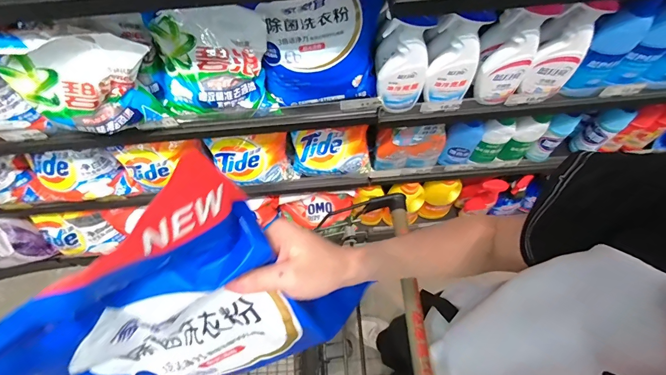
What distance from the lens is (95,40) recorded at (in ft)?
1.983

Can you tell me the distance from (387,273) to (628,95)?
81.6 cm

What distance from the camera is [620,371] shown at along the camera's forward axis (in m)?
0.209

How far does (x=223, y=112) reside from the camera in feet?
2.441

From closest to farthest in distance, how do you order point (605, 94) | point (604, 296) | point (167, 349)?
1. point (604, 296)
2. point (167, 349)
3. point (605, 94)

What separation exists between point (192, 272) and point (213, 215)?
0.053 metres

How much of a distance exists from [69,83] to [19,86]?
73 mm

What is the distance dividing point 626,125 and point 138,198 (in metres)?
1.414

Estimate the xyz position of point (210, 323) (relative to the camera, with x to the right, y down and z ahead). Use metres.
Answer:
(-0.101, 0.113, 0.292)

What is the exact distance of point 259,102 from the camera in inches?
29.12

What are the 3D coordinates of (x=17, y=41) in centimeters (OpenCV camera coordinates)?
(-50.6, -23.4, 56.3)

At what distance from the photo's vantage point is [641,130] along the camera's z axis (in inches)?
38.54

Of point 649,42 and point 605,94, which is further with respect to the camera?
point 605,94

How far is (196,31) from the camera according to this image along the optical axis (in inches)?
26.65

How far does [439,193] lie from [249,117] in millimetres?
736

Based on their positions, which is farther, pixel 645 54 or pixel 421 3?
pixel 645 54

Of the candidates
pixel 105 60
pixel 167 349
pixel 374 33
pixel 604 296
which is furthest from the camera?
pixel 374 33

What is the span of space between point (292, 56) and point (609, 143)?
95.2 centimetres

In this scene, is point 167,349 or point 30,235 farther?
point 30,235

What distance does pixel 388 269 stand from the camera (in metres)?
0.330

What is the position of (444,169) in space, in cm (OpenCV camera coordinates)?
(34.3, -5.6, 108.1)

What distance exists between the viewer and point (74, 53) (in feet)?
2.015

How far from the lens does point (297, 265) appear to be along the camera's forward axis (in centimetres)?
26.4
